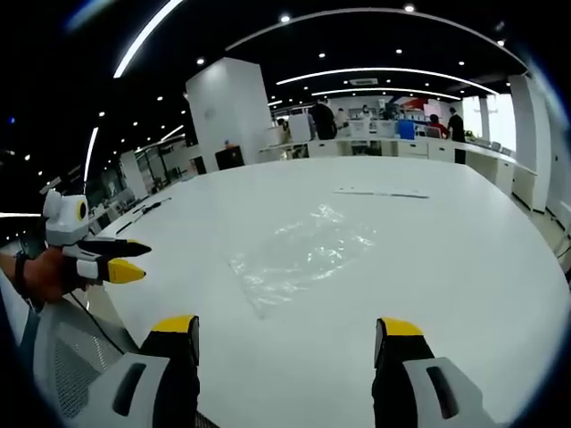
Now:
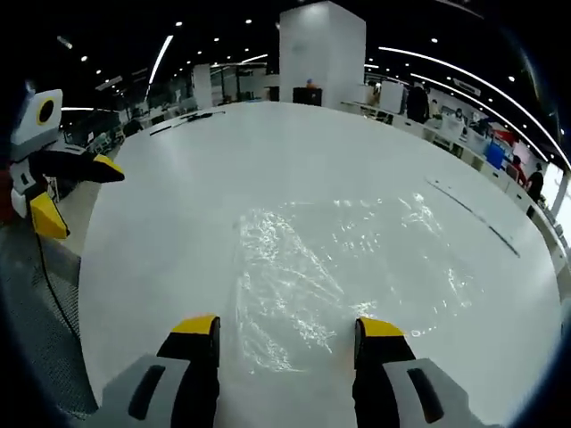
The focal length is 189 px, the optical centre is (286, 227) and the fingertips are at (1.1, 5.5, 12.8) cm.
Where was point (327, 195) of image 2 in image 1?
[270, 231]
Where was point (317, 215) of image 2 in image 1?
[268, 243]
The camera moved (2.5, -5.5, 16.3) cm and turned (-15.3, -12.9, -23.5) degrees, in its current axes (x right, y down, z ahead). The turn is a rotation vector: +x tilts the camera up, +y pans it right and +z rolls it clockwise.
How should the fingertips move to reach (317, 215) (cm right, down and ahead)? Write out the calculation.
In image 1: (268, 243)
Lens distortion: too large to triangulate
Estimated depth ≈ 20.7 cm
Right of the camera = (x - centre x) × depth / focal length = (317 - 286) × 20.7 / 189 = 3.4 cm
Down from the camera = (y - centre y) × depth / focal length = (215 - 227) × 20.7 / 189 = -1.3 cm
Offset = (right, down, depth) - fingertips = (3.4, -1.3, 20.7) - (1.1, 5.5, 12.8) = (2.3, -6.8, 7.9) cm
If I closed now, would that point be between the fingertips? no
